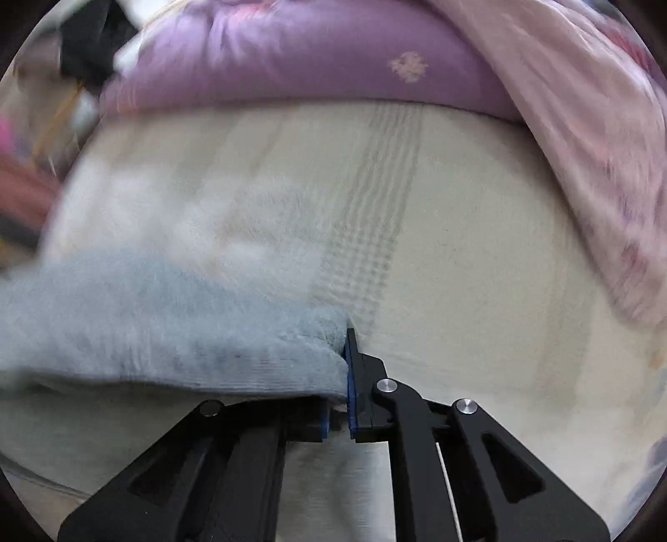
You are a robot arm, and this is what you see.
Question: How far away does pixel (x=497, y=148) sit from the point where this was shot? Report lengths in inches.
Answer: Approximately 7.6in.

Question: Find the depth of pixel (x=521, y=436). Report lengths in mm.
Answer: Estimated at 123mm.

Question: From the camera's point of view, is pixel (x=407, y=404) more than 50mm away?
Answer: Yes.

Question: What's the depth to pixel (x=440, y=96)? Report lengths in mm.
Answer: 204mm, roughly.

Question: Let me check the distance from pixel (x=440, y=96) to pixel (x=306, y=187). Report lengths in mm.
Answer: I get 173mm.

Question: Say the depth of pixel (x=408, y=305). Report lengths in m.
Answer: 0.163m.

